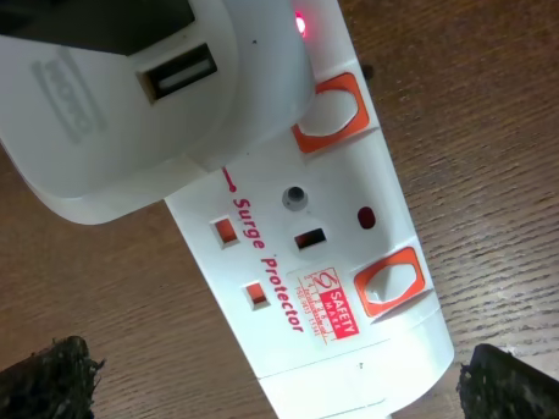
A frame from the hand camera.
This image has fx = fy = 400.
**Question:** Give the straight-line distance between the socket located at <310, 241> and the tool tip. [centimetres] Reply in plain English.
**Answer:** The gap from the gripper tips to the socket located at <310, 241> is around 3.5 centimetres.

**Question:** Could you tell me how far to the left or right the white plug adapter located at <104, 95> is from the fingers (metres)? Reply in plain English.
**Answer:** Centering the tool tip on the white plug adapter located at <104, 95> calls for a sideways translation of 0.033 metres left.

